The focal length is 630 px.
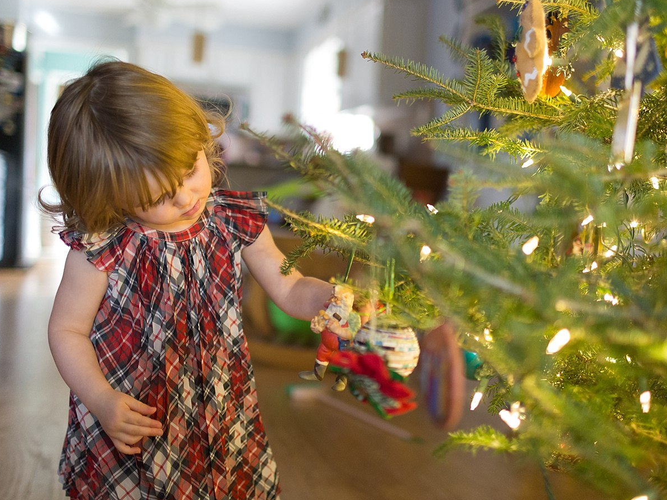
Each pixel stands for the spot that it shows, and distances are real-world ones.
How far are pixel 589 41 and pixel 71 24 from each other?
740 centimetres

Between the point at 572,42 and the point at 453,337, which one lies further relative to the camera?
the point at 453,337

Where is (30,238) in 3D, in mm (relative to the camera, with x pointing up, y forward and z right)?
(105, 5779, -2743)

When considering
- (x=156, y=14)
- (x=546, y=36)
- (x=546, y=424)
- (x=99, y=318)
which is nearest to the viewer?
(x=546, y=424)

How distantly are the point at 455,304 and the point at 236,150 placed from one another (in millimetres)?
5842

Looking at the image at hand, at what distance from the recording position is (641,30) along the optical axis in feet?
1.55

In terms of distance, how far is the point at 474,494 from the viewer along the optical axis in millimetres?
1254

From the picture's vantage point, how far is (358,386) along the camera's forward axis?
77cm

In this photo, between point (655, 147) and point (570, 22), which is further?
point (570, 22)

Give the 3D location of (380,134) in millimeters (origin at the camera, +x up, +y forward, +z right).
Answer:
(924, 4965, 379)

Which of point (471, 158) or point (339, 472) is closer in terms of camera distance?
point (471, 158)

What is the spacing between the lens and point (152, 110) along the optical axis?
73cm

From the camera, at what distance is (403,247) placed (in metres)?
0.44

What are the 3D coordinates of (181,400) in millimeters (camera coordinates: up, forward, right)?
(-190, 798, -191)

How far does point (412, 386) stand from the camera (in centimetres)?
188

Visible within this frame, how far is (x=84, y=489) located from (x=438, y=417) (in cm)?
51

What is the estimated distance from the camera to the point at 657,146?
580 mm

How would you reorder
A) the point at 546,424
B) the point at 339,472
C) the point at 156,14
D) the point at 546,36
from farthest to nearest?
the point at 156,14
the point at 339,472
the point at 546,36
the point at 546,424

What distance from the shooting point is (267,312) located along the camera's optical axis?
240 cm

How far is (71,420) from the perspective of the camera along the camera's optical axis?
0.85m

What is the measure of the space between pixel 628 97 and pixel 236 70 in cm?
706

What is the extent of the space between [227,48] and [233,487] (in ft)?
22.5

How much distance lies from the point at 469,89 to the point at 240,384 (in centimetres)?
50
